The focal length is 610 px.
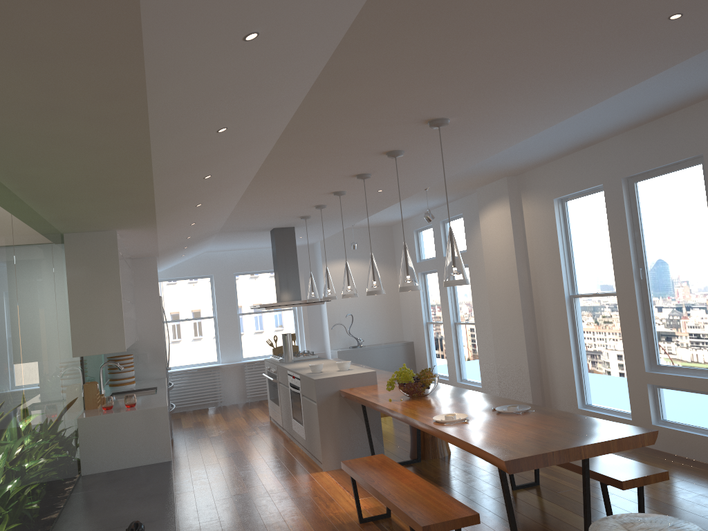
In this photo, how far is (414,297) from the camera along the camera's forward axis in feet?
32.5

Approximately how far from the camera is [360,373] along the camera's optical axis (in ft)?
18.7

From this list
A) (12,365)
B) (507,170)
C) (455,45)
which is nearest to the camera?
(455,45)

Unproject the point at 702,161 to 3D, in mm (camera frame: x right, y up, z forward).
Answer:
(2614, 781, 4604)

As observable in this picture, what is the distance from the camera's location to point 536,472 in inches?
181

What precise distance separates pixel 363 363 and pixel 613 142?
5.57m

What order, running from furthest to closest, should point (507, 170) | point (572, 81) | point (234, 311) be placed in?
1. point (234, 311)
2. point (507, 170)
3. point (572, 81)

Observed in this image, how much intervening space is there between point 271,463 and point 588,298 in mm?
3493

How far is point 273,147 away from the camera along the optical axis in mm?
3888

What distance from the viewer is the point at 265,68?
7.60 ft

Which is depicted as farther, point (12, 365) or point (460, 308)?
point (460, 308)

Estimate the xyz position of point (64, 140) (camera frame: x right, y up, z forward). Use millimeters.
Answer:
(-1158, 502, 2454)

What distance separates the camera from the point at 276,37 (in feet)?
6.77

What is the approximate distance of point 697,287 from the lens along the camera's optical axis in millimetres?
4756

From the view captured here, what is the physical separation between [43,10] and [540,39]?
6.31 ft

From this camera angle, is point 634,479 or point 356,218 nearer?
point 634,479

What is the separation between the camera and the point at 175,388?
977cm

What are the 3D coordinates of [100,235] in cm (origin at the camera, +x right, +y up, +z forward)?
(-204, 24, 493)

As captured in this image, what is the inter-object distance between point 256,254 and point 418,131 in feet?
22.7

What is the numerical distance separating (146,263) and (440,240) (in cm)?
402

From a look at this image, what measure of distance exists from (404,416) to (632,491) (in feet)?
5.53

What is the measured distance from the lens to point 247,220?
274 inches

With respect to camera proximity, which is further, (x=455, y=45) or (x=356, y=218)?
(x=356, y=218)
